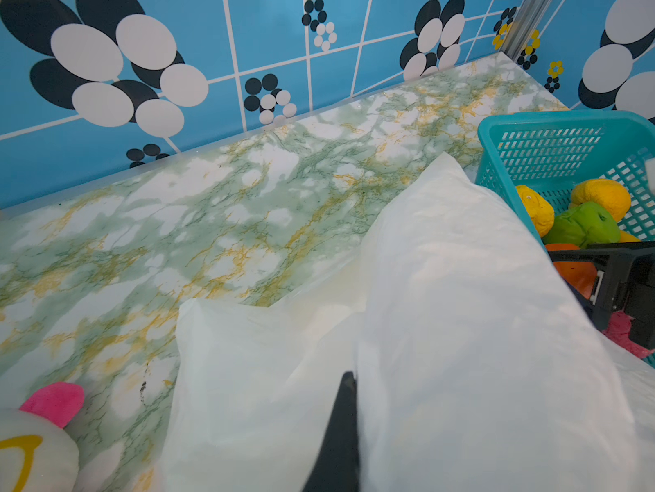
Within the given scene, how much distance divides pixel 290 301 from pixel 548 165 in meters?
0.411

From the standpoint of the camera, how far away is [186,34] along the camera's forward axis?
0.327 metres

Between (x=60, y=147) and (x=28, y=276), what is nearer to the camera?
(x=28, y=276)

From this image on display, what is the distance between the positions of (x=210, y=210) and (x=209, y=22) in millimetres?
209

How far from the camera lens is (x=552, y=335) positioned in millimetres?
64

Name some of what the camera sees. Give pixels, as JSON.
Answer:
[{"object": "pink-red fruit", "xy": [619, 330]}]

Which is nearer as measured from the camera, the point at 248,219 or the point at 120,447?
the point at 120,447

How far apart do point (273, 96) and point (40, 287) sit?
358 mm

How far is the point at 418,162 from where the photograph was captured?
0.416m

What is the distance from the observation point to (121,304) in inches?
12.88

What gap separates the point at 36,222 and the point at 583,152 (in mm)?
731

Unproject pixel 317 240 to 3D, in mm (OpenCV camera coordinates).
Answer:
(-10, -9, 360)

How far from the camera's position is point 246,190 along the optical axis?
39.0cm

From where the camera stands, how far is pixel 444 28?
0.470 m

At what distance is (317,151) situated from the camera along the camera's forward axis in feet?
1.375

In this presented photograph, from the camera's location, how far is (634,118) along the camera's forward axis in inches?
12.74

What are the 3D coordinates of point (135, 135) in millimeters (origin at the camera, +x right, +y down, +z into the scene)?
(-259, -142, 395)

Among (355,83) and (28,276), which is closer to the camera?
(28,276)
